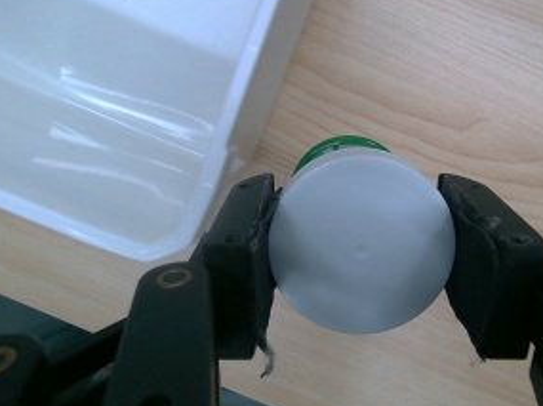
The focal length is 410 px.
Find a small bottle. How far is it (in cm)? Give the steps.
Location: (359, 239)
Edge pixels: (282, 189), (436, 295)
Apparent size = √((436 − 282)² + (295 − 189)²) = 187 px
Real size ≈ 4.1 cm
Depth = focal length × real size / apparent size = 410 × 4.1 / 187 = 9.0 cm
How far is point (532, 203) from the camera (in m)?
0.27
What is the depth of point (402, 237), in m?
0.09
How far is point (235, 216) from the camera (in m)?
0.09
